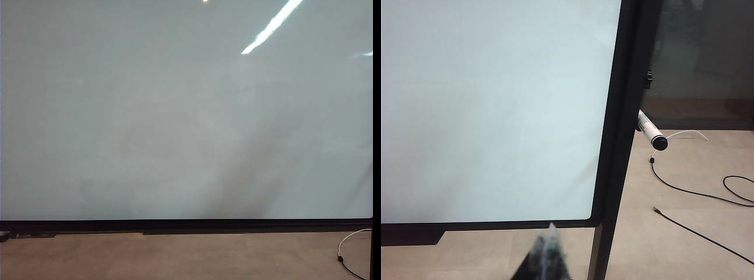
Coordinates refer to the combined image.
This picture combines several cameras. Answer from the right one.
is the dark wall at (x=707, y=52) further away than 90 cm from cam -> yes
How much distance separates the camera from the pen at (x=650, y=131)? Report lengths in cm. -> That's 28 cm.
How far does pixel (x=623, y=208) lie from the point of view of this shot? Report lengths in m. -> The depth is 1.37 m.
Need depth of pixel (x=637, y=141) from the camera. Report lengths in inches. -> Roughly 79 in from the viewpoint.
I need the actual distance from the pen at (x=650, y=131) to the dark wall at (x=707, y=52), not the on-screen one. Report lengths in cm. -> Roughly 201 cm.
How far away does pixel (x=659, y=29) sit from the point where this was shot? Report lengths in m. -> Around 1.83 m.
